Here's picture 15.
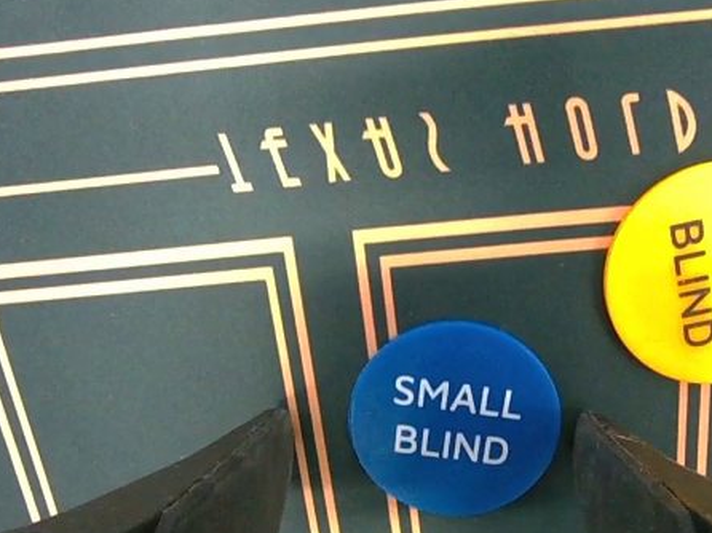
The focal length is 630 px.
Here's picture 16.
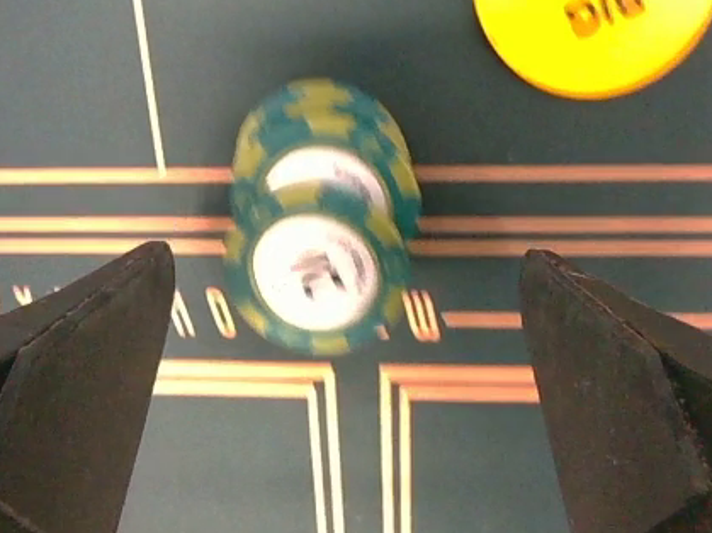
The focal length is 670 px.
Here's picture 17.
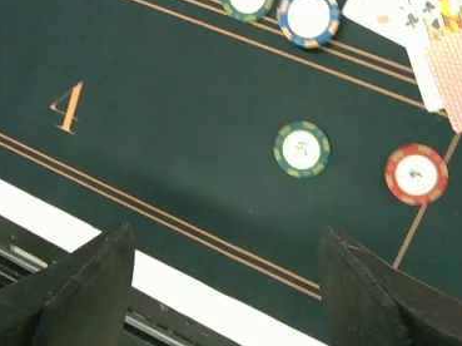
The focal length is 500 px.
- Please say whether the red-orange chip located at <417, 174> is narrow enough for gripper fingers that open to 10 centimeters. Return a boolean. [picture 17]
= True
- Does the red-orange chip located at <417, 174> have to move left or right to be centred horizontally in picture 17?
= left
